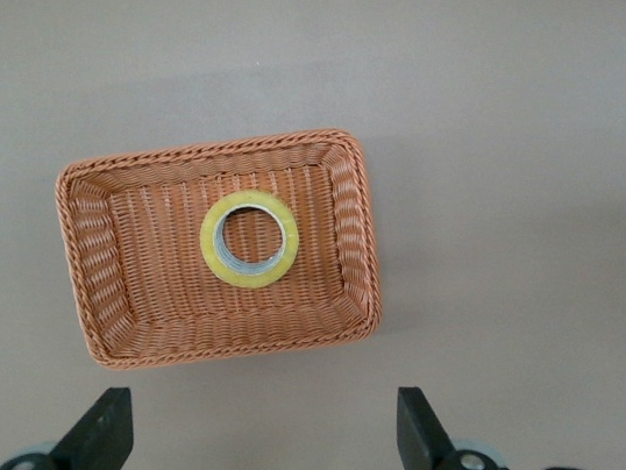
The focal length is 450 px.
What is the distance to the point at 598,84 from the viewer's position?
1.843ft

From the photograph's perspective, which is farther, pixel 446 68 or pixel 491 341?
pixel 491 341

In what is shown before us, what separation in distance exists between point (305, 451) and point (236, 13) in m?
0.565

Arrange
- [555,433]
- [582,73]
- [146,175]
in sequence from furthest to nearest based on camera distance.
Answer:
[555,433] > [582,73] > [146,175]

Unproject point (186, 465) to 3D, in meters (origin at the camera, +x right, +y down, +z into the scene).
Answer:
(-0.170, 0.310, 0.600)

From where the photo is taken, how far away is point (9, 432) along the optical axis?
22.78 inches

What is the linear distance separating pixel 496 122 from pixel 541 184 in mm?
98

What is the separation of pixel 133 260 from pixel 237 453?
29.2cm

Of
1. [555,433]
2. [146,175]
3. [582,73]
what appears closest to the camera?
[146,175]

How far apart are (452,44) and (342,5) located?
14.0 cm

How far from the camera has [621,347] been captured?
0.613 meters

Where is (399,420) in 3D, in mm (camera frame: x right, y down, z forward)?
(28, 61, 149)

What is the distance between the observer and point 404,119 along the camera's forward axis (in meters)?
0.554

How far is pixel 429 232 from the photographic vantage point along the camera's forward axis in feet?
1.891

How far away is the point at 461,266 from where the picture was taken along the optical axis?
1.919 feet

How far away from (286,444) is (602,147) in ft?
1.831

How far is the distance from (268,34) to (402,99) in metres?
0.179

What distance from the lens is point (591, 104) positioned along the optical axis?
56.5 cm

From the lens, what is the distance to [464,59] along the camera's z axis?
54.8cm

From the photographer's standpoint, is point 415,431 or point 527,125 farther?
point 527,125

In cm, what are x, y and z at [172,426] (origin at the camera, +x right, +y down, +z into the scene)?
(-18.6, 25.3, 59.1)

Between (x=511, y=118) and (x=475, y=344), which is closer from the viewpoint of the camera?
(x=511, y=118)

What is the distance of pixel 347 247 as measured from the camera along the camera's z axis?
554 mm
